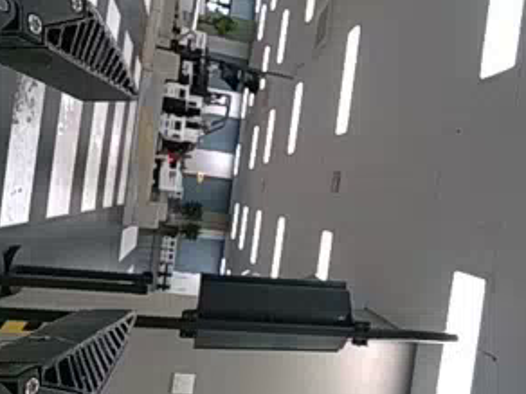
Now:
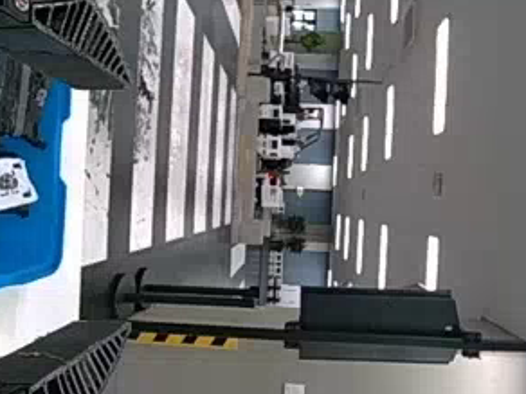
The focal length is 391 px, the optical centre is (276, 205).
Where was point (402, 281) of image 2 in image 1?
[295, 272]
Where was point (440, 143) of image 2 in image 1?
[342, 142]
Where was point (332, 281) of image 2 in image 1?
[225, 269]
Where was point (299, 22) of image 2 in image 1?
[214, 4]
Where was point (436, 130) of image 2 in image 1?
[339, 130]
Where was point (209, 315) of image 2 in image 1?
[95, 302]
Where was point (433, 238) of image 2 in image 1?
[327, 232]
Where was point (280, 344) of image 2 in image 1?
[174, 333]
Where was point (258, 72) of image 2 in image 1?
[167, 47]
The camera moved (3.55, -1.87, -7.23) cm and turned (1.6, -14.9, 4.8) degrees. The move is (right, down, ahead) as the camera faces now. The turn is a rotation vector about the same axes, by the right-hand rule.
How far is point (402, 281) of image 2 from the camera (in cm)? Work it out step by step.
In image 1: (295, 272)
Lens distortion: small
Without the rotation = (295, 272) rotated by (-1.6, 14.9, -4.8) degrees = (407, 281)
Disparity in x = 407 - 402 = 5 px, too small to triangulate
Depth by eye ≈ 548.6 cm
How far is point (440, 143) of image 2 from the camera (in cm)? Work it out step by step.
In image 1: (342, 142)
Lens distortion: small
Without the rotation = (342, 142) rotated by (-1.6, 14.9, -4.8) degrees = (448, 138)
Disparity in x = 448 - 440 = 8 px, too small to triangulate
Depth by eye ≈ 439.9 cm
